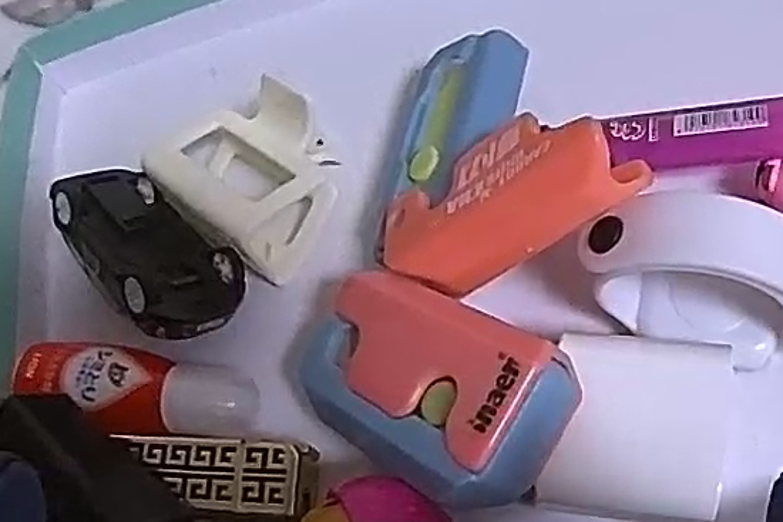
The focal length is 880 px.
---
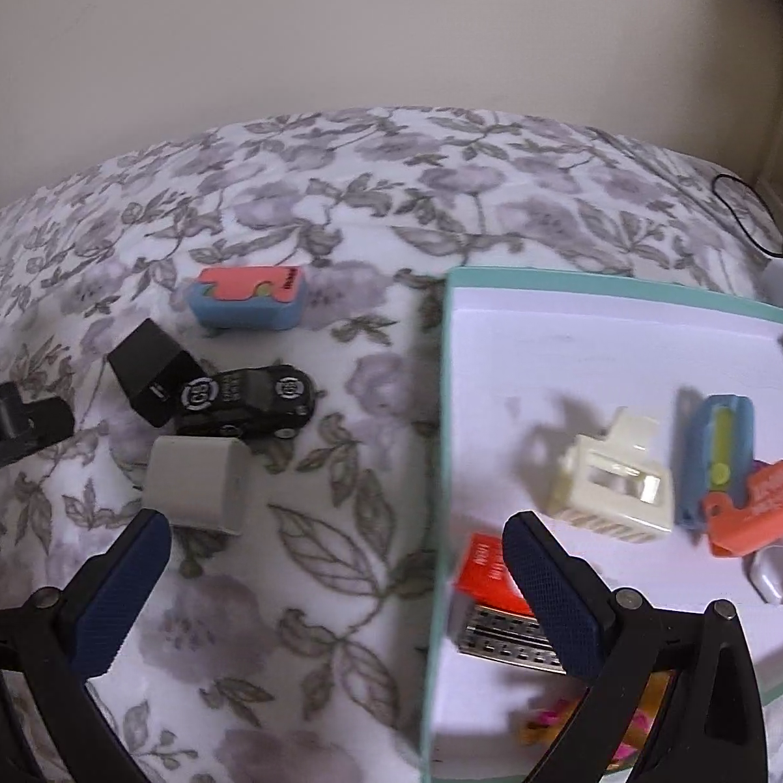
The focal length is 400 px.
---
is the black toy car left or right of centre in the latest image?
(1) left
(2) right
(1)
